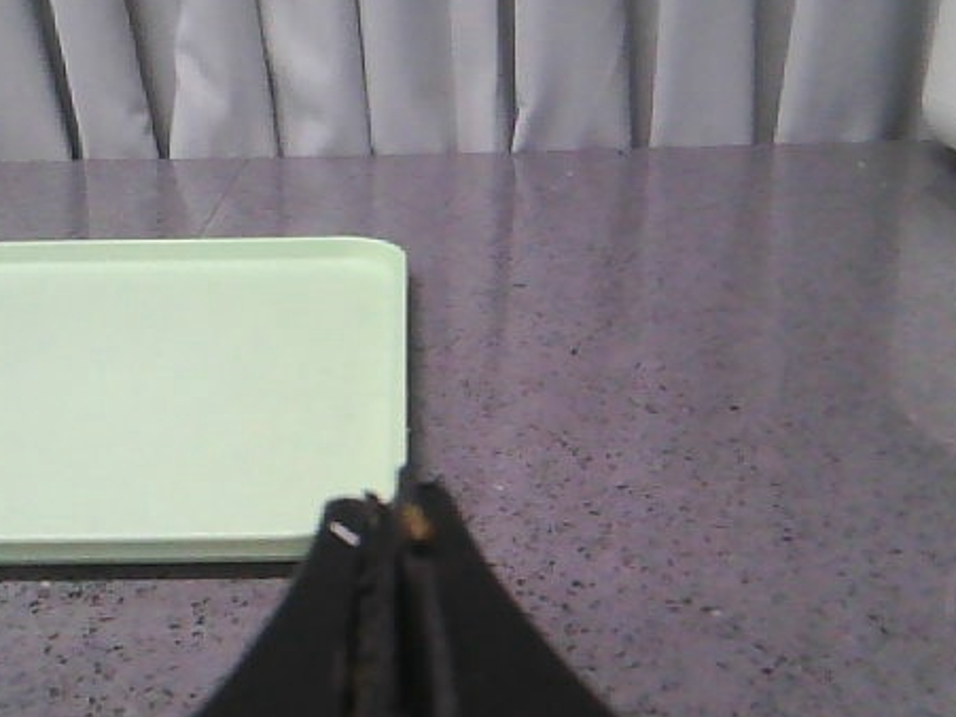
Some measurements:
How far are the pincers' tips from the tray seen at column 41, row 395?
30.7 centimeters
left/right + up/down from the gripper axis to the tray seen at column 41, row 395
left: 12.9 centimeters / down: 10.6 centimeters
